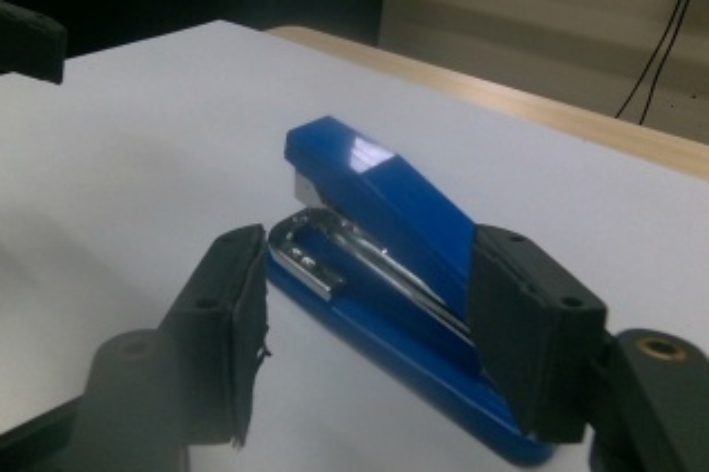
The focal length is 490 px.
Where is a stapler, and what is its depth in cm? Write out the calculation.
Position in the image: (370, 249)
Edge pixels: (371, 357), (473, 221)
Size in the image = √((473 − 371)² + (357 − 221)²) = 170 px
Actual size ≈ 6.0 cm
Depth = focal length × actual size ÷ size in the image = 490 × 6.0 ÷ 170 = 17.3 cm
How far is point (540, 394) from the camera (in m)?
0.070
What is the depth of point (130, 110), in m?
0.344
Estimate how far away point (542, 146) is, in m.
0.300
